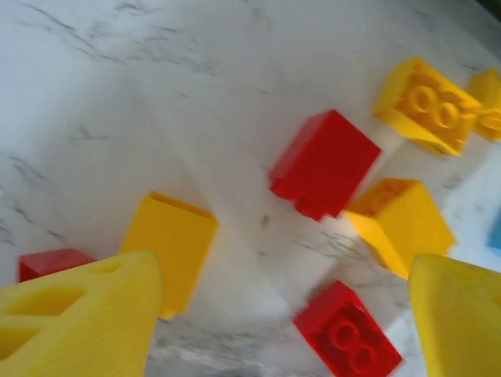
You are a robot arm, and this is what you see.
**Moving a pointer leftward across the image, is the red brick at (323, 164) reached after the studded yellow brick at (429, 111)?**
yes

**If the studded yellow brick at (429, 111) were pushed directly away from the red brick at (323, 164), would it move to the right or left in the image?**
right

